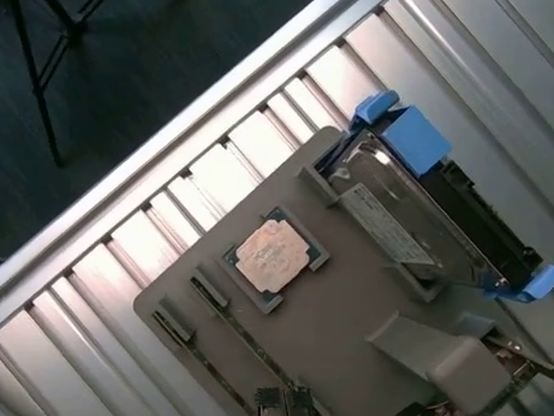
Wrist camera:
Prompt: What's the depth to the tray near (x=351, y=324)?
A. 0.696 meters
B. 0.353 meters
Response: B

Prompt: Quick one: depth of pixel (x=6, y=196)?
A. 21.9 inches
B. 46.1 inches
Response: B

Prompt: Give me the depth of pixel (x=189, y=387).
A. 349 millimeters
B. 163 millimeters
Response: A

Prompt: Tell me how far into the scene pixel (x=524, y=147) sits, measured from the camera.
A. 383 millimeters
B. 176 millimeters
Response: A

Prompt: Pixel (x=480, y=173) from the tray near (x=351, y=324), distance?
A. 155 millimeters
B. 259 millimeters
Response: A

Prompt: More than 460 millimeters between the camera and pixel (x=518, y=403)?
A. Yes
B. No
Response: B

